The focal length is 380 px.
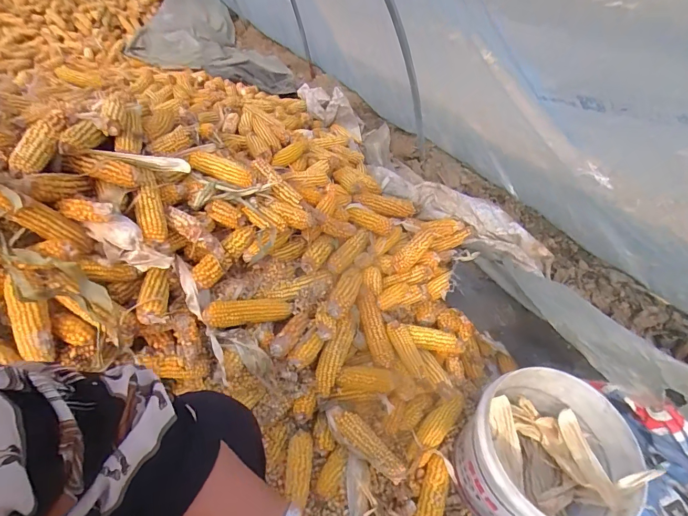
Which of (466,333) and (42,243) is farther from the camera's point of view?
(466,333)

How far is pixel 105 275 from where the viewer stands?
697 millimetres

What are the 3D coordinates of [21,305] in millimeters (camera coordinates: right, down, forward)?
(-494, 72, 588)

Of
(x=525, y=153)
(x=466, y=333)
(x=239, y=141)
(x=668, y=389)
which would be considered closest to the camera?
(x=668, y=389)

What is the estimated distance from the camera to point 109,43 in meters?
2.125

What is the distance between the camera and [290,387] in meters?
0.797

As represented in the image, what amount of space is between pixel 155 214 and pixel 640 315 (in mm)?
1241

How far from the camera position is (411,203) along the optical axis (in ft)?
3.996

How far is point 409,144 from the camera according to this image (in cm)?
176.9

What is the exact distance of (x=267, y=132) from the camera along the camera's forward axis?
117.2cm

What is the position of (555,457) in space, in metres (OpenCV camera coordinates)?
(0.400, 0.377, 0.725)

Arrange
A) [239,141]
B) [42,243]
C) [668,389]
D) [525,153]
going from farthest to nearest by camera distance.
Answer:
[525,153], [239,141], [668,389], [42,243]

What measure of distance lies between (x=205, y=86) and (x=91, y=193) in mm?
1015

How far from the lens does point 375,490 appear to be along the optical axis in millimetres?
771

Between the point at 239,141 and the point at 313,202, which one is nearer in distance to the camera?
the point at 313,202

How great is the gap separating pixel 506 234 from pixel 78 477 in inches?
44.43

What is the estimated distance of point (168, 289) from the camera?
0.725m

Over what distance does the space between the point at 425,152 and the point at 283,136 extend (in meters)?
0.746

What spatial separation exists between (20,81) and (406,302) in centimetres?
146.2

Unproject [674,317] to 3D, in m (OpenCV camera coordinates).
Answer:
(0.921, 0.166, 1.069)

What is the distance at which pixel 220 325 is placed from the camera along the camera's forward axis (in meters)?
0.740

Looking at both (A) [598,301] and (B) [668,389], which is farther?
(A) [598,301]

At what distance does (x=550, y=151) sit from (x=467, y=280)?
93.8 cm
